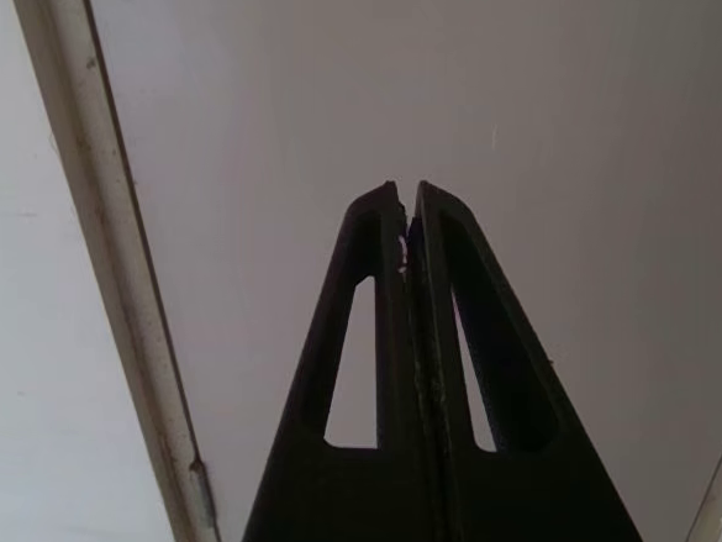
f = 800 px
Q1. Of pixel (x=612, y=211) and pixel (x=1, y=491), which lies nearer to the camera?
A1. pixel (x=612, y=211)

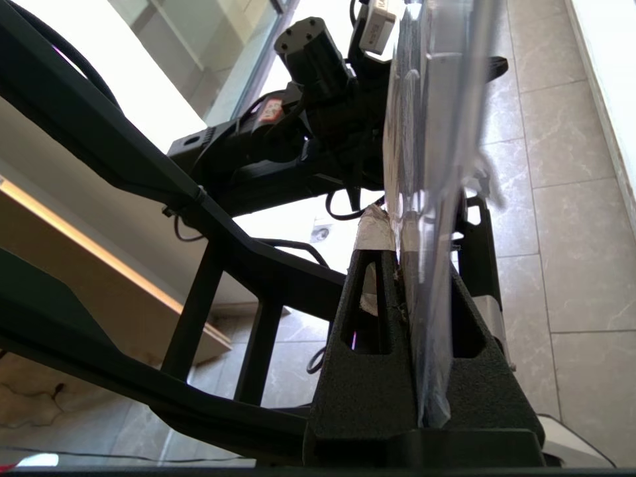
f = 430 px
Q2. Of pixel (x=549, y=262) and pixel (x=570, y=107), which lies nearer to the camera?
A2. pixel (x=549, y=262)

